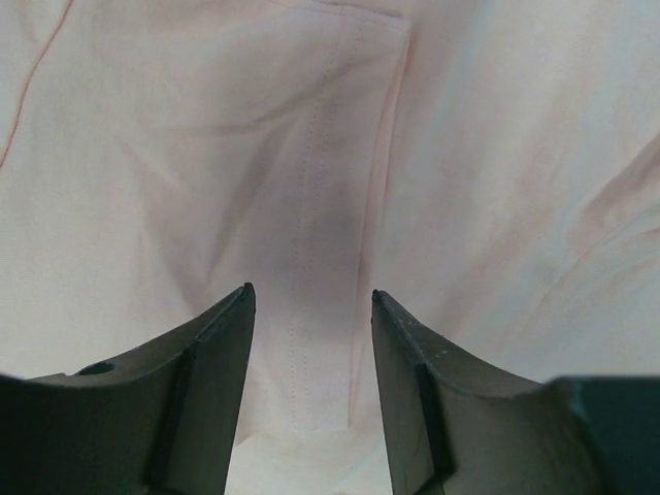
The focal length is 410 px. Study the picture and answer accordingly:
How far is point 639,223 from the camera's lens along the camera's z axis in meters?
0.179

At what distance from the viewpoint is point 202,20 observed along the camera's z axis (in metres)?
0.137

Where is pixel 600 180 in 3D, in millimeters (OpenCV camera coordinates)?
(116, -30, 171)

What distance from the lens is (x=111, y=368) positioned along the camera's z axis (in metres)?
0.075

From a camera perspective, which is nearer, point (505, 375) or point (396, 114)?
point (505, 375)

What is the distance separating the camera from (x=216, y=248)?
0.166 m

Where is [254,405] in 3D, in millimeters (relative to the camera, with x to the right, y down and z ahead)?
(-36, 75, 195)

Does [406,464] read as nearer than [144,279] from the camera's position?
Yes

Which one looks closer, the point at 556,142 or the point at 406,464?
the point at 406,464

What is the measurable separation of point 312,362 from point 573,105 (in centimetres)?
15.5

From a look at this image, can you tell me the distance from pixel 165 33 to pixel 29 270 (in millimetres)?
109

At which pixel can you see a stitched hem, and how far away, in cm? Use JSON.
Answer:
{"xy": [309, 227], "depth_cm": 16.6}

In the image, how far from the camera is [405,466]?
3.33 inches

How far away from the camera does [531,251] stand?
0.589 ft

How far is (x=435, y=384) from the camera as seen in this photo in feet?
0.221

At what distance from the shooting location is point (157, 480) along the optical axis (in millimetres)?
74

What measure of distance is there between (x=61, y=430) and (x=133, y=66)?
0.430 feet

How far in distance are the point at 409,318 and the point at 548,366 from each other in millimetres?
131
